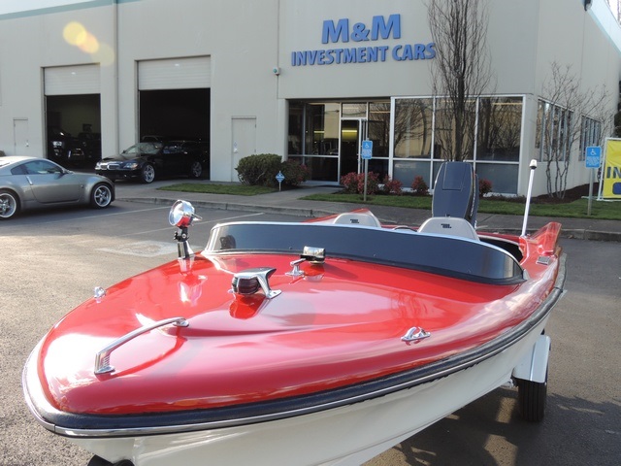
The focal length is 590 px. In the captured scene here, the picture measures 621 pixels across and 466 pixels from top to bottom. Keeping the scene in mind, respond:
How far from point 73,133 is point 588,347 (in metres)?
35.7

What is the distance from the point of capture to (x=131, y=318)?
2.68 metres

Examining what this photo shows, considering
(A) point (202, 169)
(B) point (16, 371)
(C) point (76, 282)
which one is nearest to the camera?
(B) point (16, 371)

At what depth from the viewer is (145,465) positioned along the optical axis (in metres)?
2.10

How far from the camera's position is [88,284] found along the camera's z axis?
7078 mm

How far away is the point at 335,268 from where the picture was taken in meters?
3.35

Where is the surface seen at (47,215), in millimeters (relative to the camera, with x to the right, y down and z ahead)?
(-6124, -417, 13812)

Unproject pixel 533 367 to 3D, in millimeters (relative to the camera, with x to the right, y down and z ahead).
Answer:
(1316, 794, 3512)

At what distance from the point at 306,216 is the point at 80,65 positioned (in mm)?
15470

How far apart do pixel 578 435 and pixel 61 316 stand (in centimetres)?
459

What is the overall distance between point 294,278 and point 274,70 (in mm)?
17676

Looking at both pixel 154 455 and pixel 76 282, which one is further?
pixel 76 282

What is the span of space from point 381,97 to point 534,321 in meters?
16.2

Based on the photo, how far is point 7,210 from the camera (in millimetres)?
12938

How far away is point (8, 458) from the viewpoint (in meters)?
3.18

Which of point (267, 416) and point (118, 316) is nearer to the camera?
point (267, 416)

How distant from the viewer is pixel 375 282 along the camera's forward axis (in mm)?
3154

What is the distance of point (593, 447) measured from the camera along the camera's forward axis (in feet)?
11.5

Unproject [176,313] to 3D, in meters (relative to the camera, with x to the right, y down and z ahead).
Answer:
(-0.60, 0.36, 2.67)

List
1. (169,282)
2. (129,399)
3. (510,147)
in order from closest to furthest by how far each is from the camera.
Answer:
(129,399)
(169,282)
(510,147)

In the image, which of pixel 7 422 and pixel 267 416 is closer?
pixel 267 416

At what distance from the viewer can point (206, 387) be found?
2.05 metres

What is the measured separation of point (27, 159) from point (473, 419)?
41.3 feet
